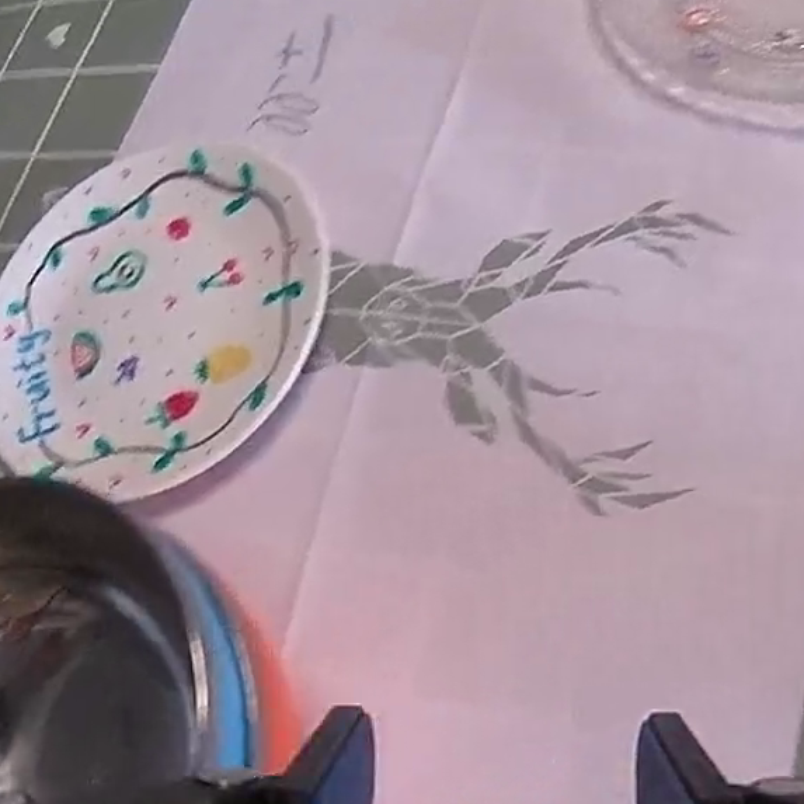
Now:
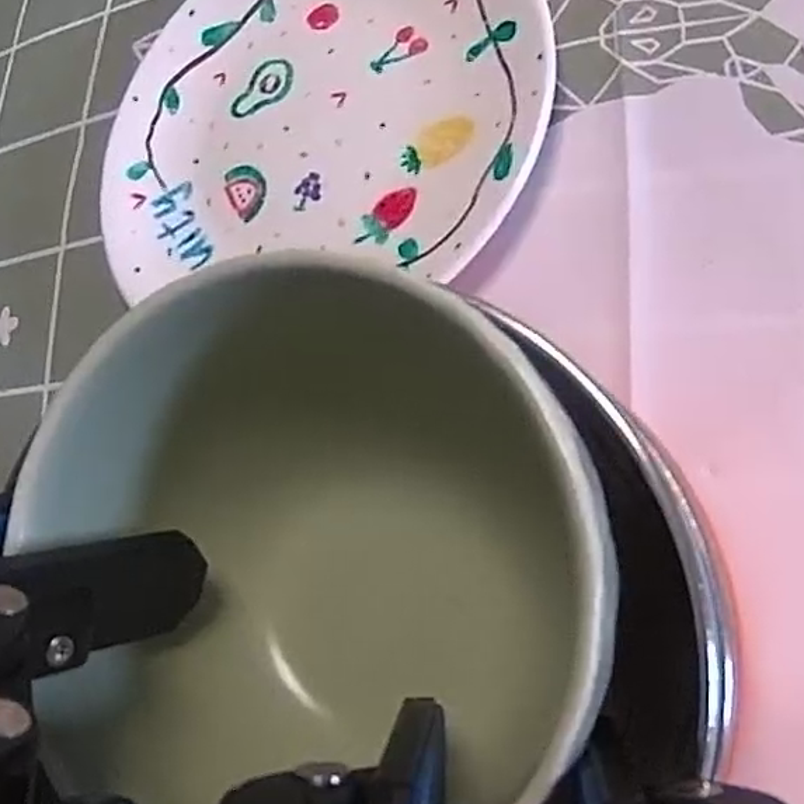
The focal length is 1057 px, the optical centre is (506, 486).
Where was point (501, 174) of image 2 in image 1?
[254, 405]
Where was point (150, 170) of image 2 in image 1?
[24, 311]
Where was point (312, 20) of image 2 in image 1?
[170, 228]
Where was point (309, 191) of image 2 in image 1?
[127, 370]
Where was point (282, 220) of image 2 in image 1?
[103, 388]
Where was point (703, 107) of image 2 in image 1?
[415, 390]
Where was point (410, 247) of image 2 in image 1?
[180, 439]
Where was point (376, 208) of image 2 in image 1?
[168, 400]
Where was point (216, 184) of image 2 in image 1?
[66, 340]
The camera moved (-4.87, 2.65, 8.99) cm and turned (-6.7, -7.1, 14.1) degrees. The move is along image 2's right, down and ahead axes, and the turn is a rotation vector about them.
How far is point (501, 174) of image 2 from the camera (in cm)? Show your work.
Same point in image 1: (254, 405)
Lens distortion: too large to triangulate
Estimated depth: about 25.4 cm
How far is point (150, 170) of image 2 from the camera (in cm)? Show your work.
Same point in image 1: (24, 311)
Lens distortion: too large to triangulate
Estimated depth: about 30.5 cm
